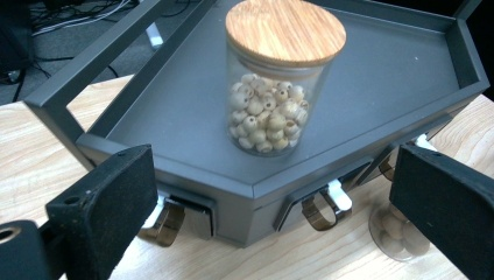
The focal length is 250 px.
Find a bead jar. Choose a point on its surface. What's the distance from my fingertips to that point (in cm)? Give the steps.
Where the fingertips would meet: at (268, 157), depth: about 11.4 cm
Bead jar: at (287, 35), depth: about 12.6 cm
Ahead = object depth - fingertip depth = 12.6 - 11.4 = 1.2 cm
Right of the fingertips: about 1.0 cm
Down from the fingertips: about -6.0 cm
Straight-line distance = sqrt(ahead^2 + right^2 + down^2) = sqrt(1.2^2 + 1.0^2 + (-6.0)^2) = 6.2 cm
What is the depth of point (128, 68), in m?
1.539
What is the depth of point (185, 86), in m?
0.210
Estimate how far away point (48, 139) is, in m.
0.307
